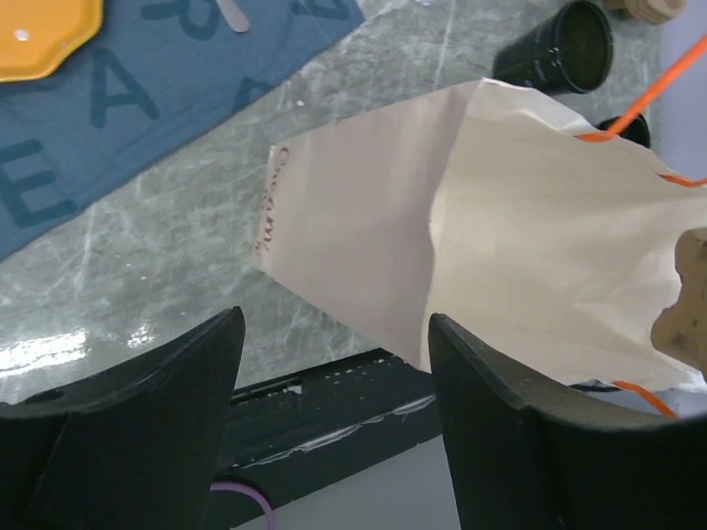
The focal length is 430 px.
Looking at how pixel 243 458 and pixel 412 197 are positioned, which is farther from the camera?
pixel 243 458

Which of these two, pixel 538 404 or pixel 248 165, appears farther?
pixel 248 165

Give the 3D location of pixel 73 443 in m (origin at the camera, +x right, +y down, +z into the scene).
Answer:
(-0.039, 0.025, 0.060)

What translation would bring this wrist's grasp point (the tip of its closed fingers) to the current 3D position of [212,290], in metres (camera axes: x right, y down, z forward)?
(-0.118, 0.003, 0.235)

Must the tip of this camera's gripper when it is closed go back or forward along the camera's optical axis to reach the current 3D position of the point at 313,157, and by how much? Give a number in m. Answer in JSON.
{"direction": "forward", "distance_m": 0.152}

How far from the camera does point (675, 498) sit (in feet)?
0.134

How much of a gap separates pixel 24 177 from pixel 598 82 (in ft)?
1.724

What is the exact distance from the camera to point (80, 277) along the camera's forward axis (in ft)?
1.103

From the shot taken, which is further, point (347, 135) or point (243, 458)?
point (243, 458)

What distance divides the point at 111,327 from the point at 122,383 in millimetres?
309

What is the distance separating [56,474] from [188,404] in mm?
43

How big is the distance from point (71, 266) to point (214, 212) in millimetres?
118

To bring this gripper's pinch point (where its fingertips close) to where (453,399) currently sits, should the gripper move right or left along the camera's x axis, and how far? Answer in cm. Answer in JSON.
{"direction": "right", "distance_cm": 3.3}

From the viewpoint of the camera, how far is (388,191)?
0.217 m

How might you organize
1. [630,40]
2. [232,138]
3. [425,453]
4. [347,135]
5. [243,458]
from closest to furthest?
[347,135] → [232,138] → [243,458] → [425,453] → [630,40]

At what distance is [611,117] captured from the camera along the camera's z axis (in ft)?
1.995

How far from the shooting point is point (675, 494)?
4.1cm

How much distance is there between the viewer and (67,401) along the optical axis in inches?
2.79

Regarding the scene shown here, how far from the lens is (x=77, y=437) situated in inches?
2.41

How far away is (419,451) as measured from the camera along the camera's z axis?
1.647 feet

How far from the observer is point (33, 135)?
0.311m

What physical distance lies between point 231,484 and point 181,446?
34.3 cm

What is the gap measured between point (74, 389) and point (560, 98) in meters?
0.625

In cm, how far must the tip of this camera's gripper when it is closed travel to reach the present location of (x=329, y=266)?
12.0

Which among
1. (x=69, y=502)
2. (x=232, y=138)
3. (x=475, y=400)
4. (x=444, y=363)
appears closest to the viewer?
(x=69, y=502)

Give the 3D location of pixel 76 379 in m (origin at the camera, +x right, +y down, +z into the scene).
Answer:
(-0.220, 0.089, 0.343)

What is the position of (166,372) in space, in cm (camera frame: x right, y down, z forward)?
(-3.9, 2.2, 9.0)
